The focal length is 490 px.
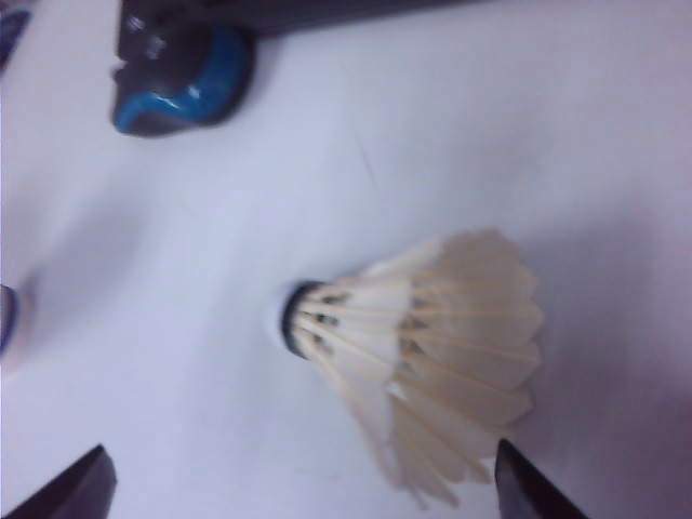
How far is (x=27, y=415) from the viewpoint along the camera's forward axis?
0.844ft

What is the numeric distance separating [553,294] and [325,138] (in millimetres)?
120

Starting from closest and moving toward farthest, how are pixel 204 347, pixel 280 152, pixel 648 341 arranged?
pixel 648 341, pixel 204 347, pixel 280 152

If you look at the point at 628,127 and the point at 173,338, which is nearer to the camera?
the point at 628,127

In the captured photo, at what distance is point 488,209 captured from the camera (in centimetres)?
16.7

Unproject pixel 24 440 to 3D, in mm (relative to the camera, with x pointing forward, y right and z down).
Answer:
(252, -168, 93)

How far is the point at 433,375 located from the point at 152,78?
0.201 m

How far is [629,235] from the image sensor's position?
0.141 metres

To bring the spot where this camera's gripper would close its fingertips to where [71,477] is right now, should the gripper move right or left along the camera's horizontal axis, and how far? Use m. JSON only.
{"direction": "left", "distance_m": 0.038}

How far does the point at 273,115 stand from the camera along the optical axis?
0.243 meters

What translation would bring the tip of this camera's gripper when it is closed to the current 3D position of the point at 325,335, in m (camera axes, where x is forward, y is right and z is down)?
(0.033, 0.002, -0.017)

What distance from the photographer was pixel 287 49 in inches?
10.07

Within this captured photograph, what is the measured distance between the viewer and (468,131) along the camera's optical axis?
0.182 metres

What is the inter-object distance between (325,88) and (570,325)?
0.502 feet

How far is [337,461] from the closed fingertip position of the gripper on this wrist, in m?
0.072

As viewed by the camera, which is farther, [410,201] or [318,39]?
[318,39]

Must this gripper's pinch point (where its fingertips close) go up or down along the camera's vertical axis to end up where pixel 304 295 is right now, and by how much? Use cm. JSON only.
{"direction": "up", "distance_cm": 2.5}

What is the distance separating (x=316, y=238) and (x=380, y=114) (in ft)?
0.194

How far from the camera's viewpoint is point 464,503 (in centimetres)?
13.8

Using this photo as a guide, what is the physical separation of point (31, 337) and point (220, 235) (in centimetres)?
14.1

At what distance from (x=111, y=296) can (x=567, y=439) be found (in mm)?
222

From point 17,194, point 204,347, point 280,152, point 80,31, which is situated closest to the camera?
point 204,347

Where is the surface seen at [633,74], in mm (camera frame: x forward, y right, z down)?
(158, 90, -59)

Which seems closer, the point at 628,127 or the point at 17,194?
the point at 628,127

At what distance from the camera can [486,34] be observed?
19.4cm

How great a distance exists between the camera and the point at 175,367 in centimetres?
21.5

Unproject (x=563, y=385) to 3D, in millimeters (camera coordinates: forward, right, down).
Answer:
(136, 58, 35)
